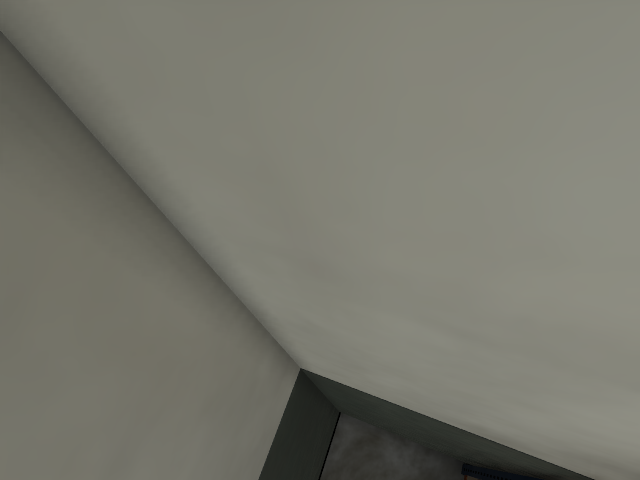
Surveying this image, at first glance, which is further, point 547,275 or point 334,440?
point 334,440

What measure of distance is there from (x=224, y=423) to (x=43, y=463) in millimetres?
260

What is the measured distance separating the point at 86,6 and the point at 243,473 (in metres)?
0.64

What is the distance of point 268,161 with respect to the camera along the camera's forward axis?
152 mm

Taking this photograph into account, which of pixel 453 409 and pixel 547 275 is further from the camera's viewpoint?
pixel 453 409

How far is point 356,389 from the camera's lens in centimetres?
71.9

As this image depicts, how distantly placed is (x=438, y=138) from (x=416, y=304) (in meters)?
0.14

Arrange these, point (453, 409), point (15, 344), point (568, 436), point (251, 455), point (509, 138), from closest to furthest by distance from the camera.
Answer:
1. point (509, 138)
2. point (15, 344)
3. point (568, 436)
4. point (453, 409)
5. point (251, 455)

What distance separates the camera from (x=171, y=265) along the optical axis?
0.903 ft

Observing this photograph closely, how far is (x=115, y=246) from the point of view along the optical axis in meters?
0.22

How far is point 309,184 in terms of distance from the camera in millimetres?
156

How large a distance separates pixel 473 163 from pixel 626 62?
0.141 ft

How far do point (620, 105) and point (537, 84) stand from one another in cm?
1.8

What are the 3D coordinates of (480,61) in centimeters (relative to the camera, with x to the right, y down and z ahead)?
(3.8, -4.2, 8.5)

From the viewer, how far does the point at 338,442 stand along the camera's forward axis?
5.382 feet

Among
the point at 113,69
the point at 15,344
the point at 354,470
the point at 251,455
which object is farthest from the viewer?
the point at 354,470

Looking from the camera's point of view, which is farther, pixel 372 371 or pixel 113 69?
pixel 372 371

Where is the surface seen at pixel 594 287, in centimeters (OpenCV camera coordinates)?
(11.0, 1.9, 14.6)

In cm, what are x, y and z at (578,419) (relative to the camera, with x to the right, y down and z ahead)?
(23.0, 16.0, 32.3)

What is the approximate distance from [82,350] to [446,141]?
231mm

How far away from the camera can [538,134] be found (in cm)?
9.6

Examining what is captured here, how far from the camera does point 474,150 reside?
0.11 metres

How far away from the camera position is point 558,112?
0.09 metres
